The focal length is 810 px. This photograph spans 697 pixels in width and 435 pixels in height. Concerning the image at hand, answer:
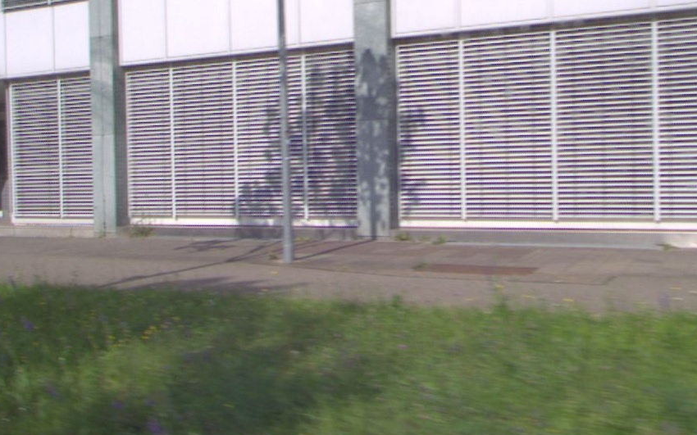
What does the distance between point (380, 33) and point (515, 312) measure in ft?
23.3

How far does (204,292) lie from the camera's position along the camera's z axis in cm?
693

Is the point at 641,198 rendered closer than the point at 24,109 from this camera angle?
Yes

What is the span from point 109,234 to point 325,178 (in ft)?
14.4

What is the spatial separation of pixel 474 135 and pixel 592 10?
234 centimetres

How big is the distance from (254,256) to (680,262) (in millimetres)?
5249

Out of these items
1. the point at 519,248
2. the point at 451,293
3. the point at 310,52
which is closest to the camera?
the point at 451,293

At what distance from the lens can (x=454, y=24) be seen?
11557 mm

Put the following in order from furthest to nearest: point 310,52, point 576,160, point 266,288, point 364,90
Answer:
1. point 310,52
2. point 364,90
3. point 576,160
4. point 266,288

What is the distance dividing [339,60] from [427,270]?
5.51 meters

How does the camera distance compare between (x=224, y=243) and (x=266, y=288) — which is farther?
(x=224, y=243)

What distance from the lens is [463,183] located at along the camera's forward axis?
11.8 meters

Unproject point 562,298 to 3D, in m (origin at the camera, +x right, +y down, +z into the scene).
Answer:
(1.80, 0.65, 6.70)

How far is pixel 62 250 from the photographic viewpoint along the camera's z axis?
12307 millimetres

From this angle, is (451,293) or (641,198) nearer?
(451,293)

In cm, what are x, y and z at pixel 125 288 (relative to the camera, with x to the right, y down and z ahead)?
(-202, 62, 744)

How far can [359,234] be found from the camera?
40.4 feet

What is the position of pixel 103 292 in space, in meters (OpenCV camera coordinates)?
(-2.21, 0.65, 7.39)

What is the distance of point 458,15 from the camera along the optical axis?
11540 millimetres

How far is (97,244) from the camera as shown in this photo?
507 inches

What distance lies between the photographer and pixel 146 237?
44.0 ft

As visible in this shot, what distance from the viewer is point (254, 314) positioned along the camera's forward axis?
6.34 meters

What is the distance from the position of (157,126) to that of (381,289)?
322 inches
